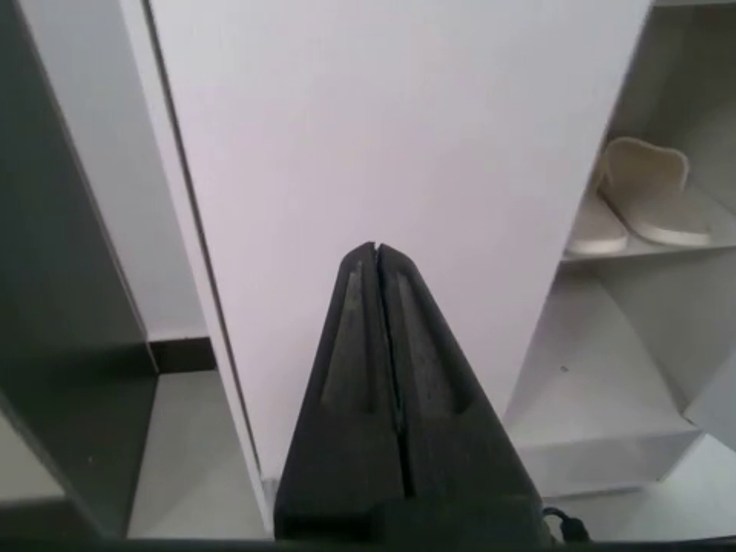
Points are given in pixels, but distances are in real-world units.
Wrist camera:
range the spot at pixel (704, 161) to the spot at pixel (561, 197): 31.6 cm
camera range to the white slippers at (644, 200): 50.0 cm
deeper of the spot at pixel (561, 197) and the spot at pixel (121, 505): the spot at pixel (121, 505)
the spot at pixel (134, 267) z-depth: 63.8 cm
the spot at pixel (190, 328)/the spot at pixel (272, 186) farther from lens: the spot at pixel (190, 328)
